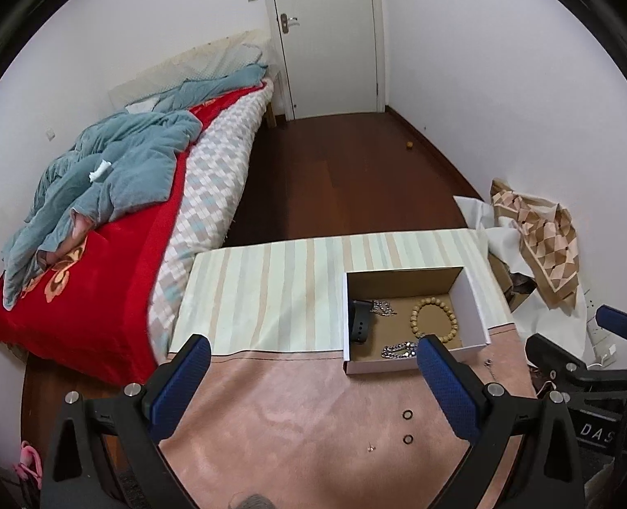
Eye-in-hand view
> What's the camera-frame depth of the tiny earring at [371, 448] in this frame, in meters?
0.24
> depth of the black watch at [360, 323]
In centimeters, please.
30
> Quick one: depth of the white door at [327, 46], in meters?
1.56
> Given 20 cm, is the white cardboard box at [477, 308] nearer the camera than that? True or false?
false
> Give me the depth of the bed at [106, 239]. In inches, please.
19
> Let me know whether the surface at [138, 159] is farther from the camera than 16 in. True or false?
true
